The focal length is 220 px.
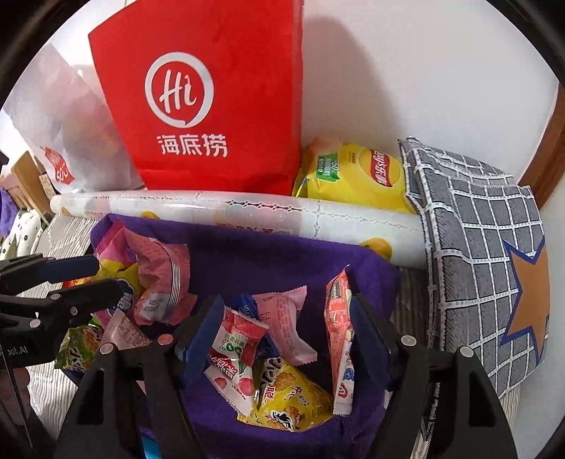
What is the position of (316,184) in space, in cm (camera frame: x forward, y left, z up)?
(23.4, -3.3, 6.2)

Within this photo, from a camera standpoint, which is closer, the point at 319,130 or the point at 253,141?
the point at 253,141

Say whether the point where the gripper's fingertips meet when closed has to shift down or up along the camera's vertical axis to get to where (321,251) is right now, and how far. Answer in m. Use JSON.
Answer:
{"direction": "up", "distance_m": 0.026}

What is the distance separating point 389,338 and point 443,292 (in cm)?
10.6

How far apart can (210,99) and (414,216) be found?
232mm

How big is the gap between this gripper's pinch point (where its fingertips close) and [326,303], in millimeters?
54

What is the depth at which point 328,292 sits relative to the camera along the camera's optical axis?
0.583ft

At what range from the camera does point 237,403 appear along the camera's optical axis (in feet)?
0.382

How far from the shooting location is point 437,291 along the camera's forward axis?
5.85 inches

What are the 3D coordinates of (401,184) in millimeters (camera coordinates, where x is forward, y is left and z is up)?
(247, -148, 72)

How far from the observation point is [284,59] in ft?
0.386

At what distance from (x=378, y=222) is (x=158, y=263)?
0.663 feet

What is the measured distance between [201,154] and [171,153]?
0.044 meters

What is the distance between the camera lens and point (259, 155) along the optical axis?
0.659 ft

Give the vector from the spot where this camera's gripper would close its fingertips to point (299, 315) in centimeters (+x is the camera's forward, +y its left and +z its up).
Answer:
(5.3, -1.0, -3.0)

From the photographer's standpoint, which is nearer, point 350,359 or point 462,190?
point 350,359

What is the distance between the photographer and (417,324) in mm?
187

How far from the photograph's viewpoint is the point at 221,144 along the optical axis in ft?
0.644

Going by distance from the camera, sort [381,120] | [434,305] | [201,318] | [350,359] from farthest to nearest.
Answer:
[381,120], [434,305], [350,359], [201,318]

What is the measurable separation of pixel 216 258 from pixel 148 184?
0.175 m

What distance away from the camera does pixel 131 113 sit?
0.552 feet

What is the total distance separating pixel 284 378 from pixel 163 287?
11.4 cm

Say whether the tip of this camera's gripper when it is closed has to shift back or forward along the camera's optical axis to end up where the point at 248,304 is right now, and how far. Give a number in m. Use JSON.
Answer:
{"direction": "forward", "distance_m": 0.019}

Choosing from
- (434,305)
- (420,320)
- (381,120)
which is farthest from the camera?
(381,120)

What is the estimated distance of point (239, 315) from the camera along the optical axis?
139 millimetres

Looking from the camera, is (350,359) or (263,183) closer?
(350,359)

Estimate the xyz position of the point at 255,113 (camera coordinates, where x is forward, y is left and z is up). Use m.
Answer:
(0.163, 0.027, 0.109)
